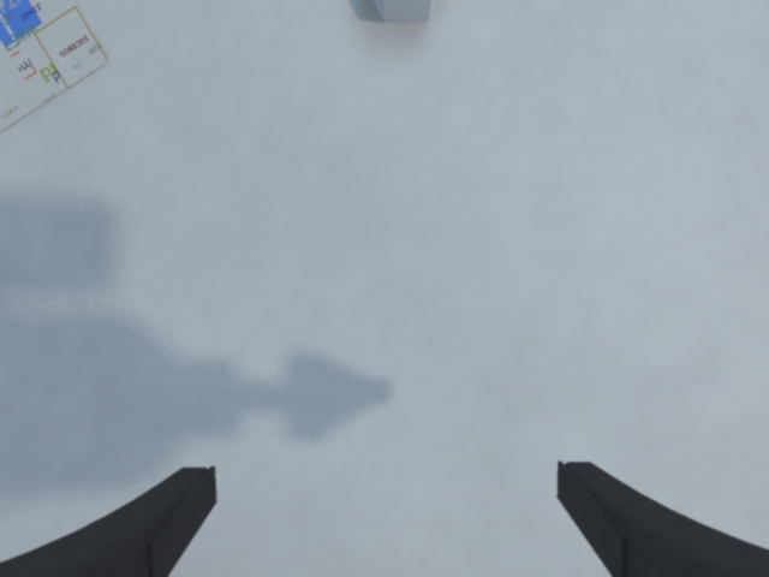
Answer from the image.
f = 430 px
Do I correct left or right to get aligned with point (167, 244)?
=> left
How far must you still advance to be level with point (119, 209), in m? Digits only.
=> 0.070
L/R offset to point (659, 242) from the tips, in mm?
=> right: 97
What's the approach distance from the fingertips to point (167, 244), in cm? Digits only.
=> 6.9
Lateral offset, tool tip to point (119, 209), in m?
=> left: 0.096
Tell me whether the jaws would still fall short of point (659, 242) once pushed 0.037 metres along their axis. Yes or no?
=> Yes.
